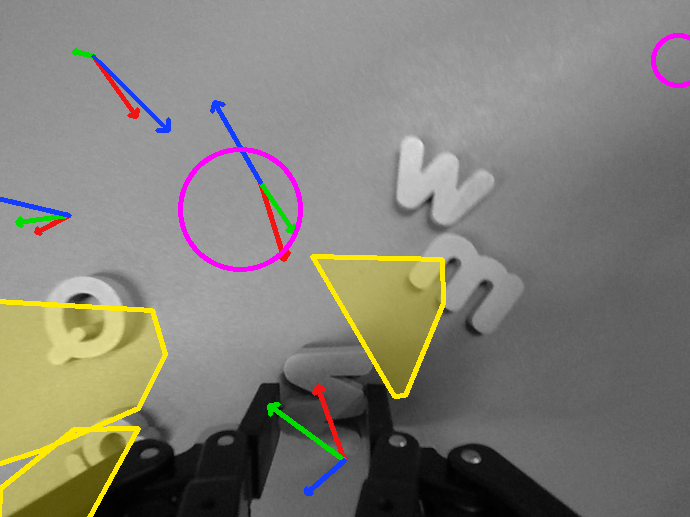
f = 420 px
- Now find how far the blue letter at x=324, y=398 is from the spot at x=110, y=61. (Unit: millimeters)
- 152 mm.
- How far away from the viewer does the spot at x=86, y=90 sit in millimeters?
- 162 mm.
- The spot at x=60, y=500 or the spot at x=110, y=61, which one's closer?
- The spot at x=60, y=500.
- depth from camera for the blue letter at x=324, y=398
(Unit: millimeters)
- 149 mm.
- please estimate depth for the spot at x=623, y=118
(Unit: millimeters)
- 149 mm.
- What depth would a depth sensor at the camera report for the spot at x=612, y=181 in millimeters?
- 150 mm.
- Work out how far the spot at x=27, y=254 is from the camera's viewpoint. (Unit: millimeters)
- 167 mm.
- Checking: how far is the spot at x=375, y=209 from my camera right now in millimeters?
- 156 mm.
